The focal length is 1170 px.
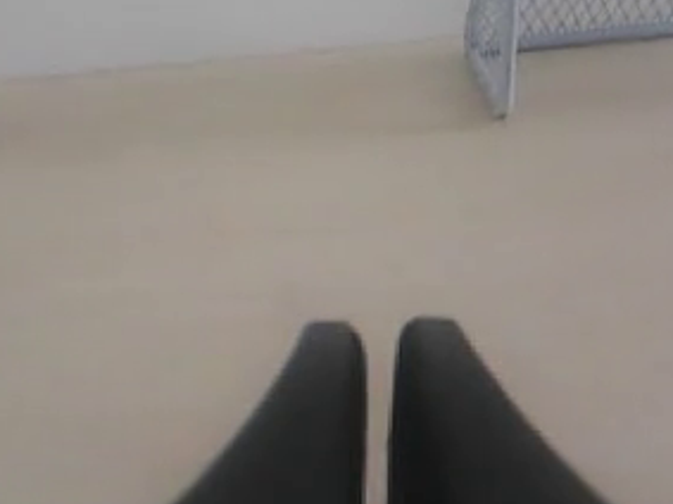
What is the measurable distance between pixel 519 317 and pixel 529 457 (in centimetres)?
38.1

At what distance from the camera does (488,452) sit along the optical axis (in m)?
0.09

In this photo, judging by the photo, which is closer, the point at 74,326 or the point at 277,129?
the point at 74,326

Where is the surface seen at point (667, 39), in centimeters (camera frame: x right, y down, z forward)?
(20.1, -12.9, 69.7)

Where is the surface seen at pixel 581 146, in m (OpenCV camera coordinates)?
(0.124, -0.054, 0.587)

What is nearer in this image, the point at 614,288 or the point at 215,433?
the point at 215,433

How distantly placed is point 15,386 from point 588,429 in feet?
0.69

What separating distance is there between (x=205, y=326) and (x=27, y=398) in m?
0.07

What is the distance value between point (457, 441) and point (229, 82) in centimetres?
59.3

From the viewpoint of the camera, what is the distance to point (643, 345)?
447mm

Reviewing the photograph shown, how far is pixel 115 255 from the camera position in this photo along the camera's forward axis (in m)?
0.52

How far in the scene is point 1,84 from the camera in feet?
2.23

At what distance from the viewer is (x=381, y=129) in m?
0.61

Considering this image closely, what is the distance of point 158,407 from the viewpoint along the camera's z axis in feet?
1.42

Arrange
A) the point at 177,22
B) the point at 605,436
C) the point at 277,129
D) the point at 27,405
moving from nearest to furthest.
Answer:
the point at 605,436 → the point at 27,405 → the point at 277,129 → the point at 177,22

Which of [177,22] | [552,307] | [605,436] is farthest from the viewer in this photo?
[177,22]

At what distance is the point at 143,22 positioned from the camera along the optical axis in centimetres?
67.3

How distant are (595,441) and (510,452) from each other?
329 millimetres

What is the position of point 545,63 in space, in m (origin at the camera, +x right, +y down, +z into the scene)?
(0.122, -0.110, 0.674)

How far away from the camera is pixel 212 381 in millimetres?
441

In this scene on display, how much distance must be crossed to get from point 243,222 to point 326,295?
72 mm

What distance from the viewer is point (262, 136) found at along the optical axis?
1.999ft

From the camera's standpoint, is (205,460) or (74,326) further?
(74,326)
